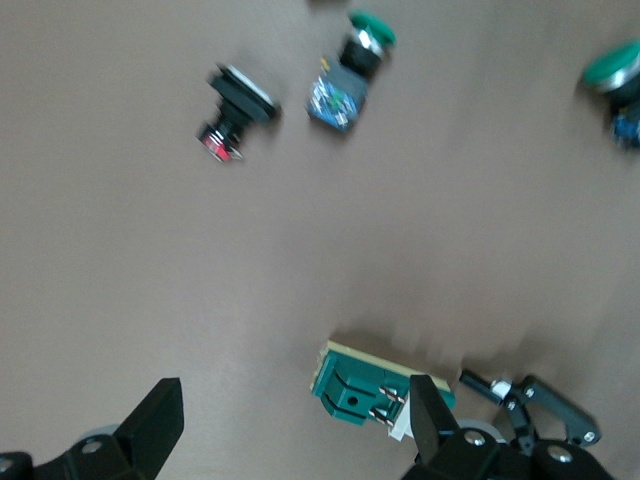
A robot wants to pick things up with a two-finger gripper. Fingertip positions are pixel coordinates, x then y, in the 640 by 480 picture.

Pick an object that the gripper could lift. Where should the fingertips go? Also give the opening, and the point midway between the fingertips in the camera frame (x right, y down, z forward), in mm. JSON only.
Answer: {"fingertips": [[199, 159], [272, 81]], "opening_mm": 83, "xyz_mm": [-68, -93, 299]}

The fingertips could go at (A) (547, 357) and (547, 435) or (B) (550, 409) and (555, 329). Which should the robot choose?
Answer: A

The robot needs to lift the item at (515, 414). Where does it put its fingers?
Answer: [[496, 436], [550, 363]]

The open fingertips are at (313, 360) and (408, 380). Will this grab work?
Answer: Yes

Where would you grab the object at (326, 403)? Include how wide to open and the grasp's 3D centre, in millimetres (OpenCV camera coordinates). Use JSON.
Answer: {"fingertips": [[348, 424], [378, 340]], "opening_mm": 86, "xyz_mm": [35, 124, 336]}

